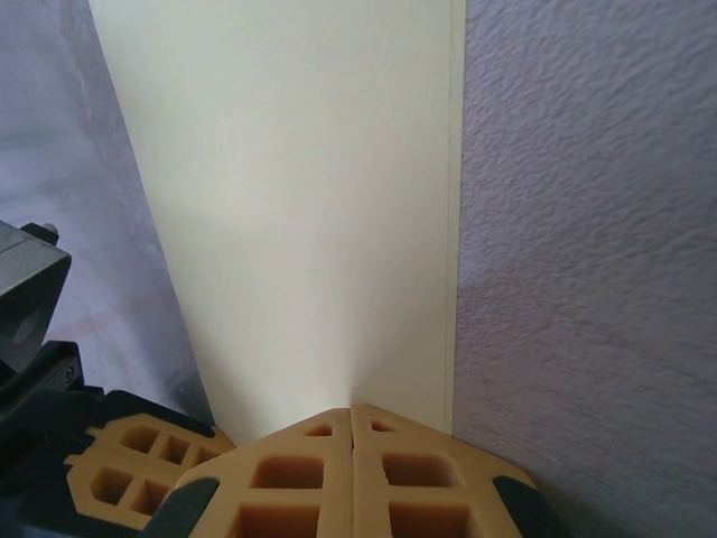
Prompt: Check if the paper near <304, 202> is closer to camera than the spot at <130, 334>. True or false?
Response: True.

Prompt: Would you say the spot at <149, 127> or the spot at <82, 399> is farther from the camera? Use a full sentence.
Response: Checking the spot at <149, 127> against the spot at <82, 399>, the farther from the camera turns out to be the spot at <82, 399>.

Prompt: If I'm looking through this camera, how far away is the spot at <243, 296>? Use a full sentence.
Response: The camera is separated from the spot at <243, 296> by 10.7 cm.

